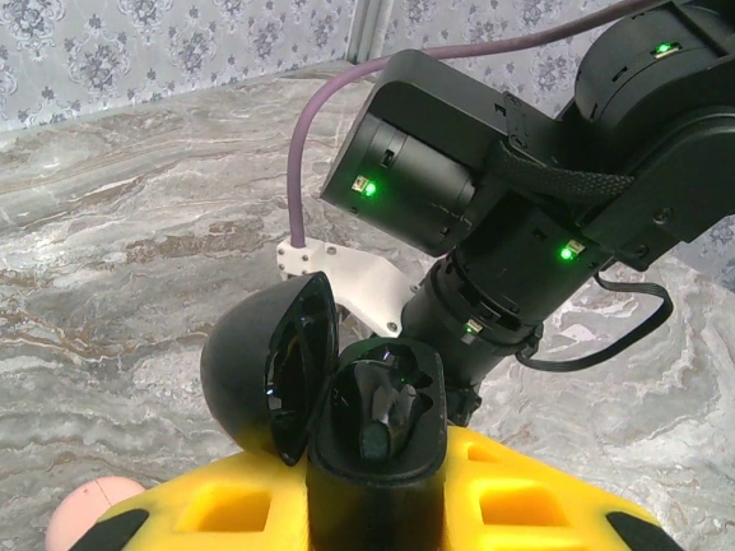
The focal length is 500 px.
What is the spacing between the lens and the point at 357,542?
0.226 ft

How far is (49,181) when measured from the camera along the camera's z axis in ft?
1.420

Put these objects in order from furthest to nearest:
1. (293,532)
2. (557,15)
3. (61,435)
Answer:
(557,15), (61,435), (293,532)

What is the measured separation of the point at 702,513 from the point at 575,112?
1.071 ft

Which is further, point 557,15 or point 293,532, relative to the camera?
point 557,15

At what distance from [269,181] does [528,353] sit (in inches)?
13.74

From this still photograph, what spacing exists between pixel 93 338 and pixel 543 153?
30.8 centimetres

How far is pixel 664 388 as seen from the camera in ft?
1.447

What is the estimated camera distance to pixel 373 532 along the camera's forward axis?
6.8 centimetres

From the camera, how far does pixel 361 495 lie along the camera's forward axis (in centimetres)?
6.5

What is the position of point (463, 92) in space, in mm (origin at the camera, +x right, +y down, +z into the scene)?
(36, -68, 187)

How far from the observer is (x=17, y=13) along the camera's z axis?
430mm

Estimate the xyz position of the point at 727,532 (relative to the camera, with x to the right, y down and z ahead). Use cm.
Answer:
(25.4, 18.0, 35.4)

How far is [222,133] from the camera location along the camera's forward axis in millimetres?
555

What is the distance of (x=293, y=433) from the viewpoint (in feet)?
0.247

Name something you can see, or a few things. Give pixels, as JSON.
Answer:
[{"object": "open black charging case", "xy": [375, 412]}]

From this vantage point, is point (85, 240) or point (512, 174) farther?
point (85, 240)

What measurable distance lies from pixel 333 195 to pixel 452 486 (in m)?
0.145
